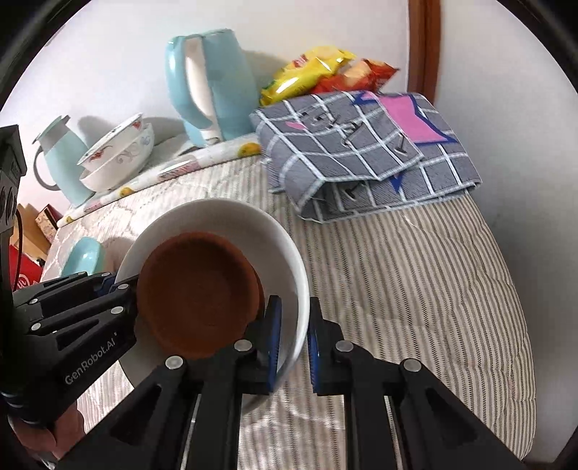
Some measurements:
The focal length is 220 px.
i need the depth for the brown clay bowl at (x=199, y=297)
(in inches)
4.7 inches.
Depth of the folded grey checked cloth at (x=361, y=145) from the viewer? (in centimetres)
23.9 centimetres, roughly.
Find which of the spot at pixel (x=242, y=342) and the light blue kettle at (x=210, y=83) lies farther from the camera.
That's the light blue kettle at (x=210, y=83).
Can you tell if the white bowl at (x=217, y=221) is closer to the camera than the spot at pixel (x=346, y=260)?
Yes
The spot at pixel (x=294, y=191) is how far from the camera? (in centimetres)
The camera is 20.1 centimetres from the spot at pixel (x=294, y=191).
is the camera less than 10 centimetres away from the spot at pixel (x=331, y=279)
No
